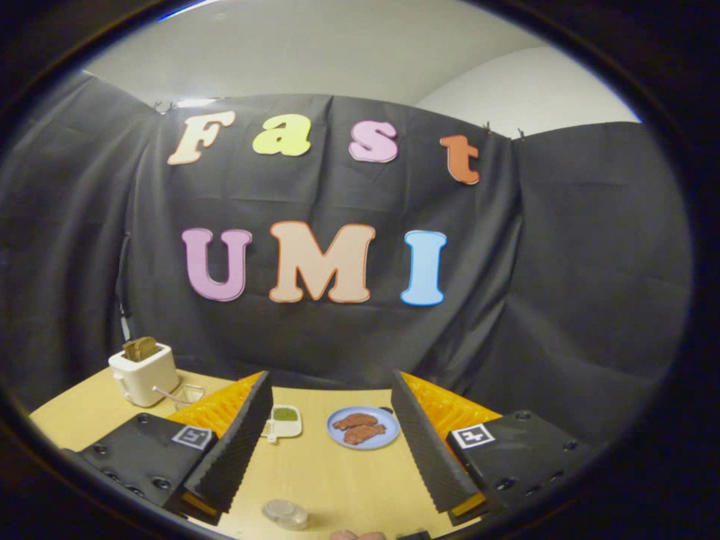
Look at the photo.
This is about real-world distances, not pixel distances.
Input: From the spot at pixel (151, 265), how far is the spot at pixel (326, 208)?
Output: Around 33.0 in.
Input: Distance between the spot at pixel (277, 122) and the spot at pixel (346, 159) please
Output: Around 14.9 in.
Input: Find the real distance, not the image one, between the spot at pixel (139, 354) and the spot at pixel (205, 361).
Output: Around 17.0 in.
